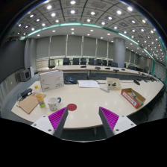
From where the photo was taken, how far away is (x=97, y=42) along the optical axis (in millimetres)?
5164

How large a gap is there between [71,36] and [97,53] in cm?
280.0

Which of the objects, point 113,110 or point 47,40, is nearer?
point 113,110

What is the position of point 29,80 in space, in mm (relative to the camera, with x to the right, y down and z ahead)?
(-3325, -190, 2930)

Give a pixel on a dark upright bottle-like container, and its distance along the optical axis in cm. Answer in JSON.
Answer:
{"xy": [39, 98], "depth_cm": 43.2}

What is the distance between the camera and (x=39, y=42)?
3.498 meters

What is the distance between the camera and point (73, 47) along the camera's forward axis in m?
4.808

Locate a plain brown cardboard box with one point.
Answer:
[112,83]

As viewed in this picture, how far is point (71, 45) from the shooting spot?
183.44 inches

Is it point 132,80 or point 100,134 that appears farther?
point 132,80

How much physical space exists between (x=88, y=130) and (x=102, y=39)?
653.0 centimetres

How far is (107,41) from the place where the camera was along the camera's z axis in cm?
532.5

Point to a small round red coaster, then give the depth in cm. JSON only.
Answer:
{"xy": [72, 107], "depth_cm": 52.9}

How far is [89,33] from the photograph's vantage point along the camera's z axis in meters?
3.708

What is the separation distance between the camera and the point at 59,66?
265.4 centimetres

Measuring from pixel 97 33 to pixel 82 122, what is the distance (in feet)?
17.232

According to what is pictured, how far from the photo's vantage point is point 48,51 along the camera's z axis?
423.0cm

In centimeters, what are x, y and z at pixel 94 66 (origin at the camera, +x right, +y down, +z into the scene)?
(44.5, -68.6, 262.4)

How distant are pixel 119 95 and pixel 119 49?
4557 millimetres

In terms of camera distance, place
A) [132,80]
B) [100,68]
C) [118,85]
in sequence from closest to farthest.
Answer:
[118,85] → [132,80] → [100,68]
